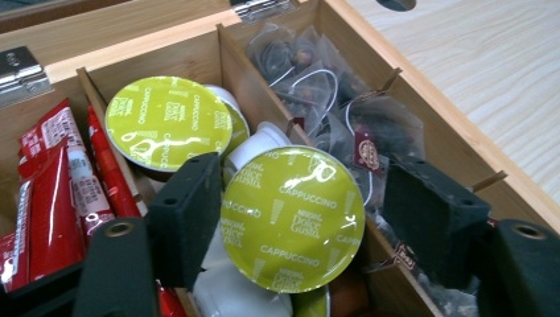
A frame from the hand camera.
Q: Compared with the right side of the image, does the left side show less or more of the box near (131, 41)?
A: more
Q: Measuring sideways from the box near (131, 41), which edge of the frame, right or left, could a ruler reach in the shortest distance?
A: left
